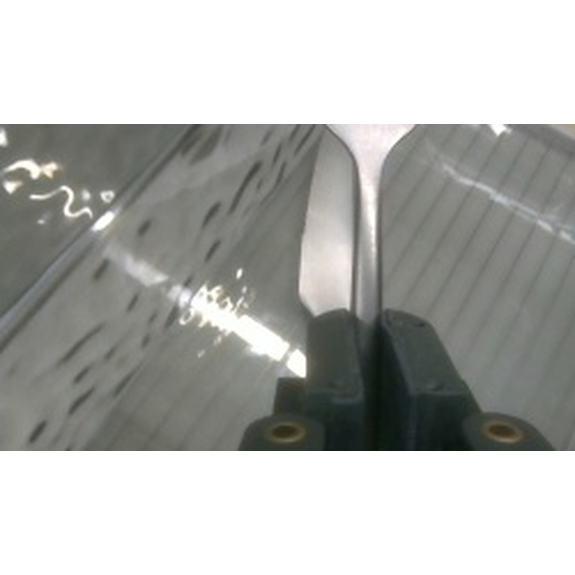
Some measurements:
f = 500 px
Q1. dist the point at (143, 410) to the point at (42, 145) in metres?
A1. 0.092 m

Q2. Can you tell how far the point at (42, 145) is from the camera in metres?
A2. 0.160 m

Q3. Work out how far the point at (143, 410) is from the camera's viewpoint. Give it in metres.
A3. 0.178 m

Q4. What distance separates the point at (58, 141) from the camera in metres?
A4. 0.164 m

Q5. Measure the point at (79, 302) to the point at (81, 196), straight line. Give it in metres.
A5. 0.074 m

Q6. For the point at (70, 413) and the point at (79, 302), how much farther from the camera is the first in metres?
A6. 0.024 m

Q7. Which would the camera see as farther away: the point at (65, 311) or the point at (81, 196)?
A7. the point at (81, 196)

